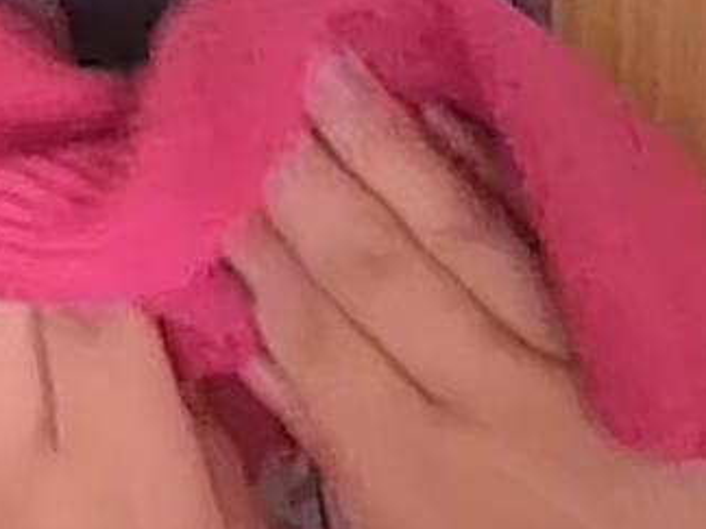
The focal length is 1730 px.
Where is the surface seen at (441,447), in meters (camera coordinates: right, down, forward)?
(0.016, 0.034, 0.322)

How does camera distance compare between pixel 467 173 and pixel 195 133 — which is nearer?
pixel 195 133

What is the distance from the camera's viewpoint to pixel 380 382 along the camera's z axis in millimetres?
320

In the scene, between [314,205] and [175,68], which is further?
[314,205]

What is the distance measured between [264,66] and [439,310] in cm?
6.3

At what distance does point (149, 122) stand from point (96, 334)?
53 mm

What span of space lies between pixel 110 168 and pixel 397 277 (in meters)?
0.06

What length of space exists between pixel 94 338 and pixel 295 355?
0.04 m

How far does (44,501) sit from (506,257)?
9.4 centimetres

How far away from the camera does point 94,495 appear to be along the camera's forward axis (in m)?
0.32

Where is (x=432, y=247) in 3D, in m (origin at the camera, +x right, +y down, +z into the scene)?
(0.015, -0.003, 0.319)

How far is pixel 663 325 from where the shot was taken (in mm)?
316

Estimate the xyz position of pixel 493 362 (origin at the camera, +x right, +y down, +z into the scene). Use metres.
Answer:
(0.026, 0.018, 0.321)

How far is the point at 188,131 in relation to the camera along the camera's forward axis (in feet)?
0.92

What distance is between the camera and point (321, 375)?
1.059 feet

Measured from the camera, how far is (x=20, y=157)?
0.28 m

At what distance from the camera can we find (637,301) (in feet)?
1.03

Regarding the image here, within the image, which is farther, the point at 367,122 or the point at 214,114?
the point at 367,122

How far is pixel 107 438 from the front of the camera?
320 mm

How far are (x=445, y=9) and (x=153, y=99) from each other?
0.163 ft

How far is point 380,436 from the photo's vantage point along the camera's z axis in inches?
12.66
